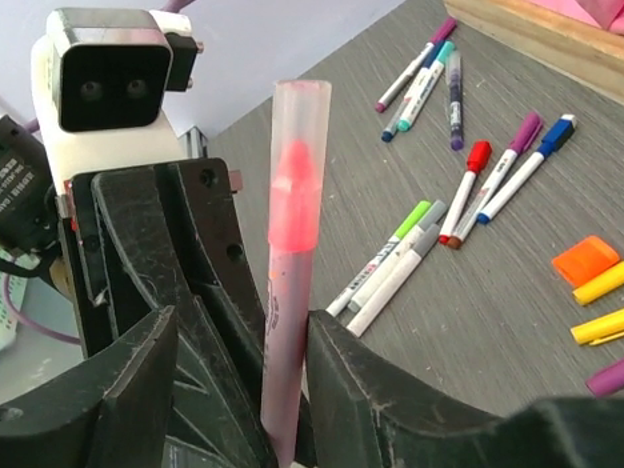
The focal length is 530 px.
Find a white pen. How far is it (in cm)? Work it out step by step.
Location: (562, 131)
Edges: (482, 222), (574, 117)
Span in pixels = √((574 − 482)² + (222 − 117)²) = 140 px
Physical span ≈ 11.1 cm
Distance from the camera = focal length × physical span ÷ span in pixels = 530 × 11.1 ÷ 140 = 42.0 cm
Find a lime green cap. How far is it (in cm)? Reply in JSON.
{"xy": [419, 211], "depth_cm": 45.9}
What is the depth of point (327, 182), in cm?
57.3
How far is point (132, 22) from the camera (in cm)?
19.1
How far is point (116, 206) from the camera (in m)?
0.188
